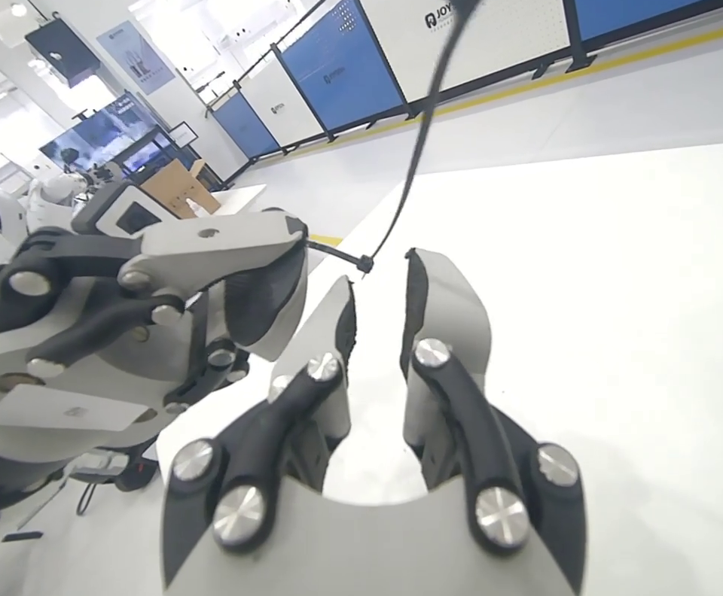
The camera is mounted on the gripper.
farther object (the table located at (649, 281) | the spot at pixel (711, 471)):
the table located at (649, 281)
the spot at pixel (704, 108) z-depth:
47 inches
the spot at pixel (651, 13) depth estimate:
62 inches
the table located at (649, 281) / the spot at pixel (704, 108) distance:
64 inches
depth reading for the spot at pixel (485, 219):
16 inches
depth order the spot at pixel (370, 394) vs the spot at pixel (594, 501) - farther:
the spot at pixel (370, 394)
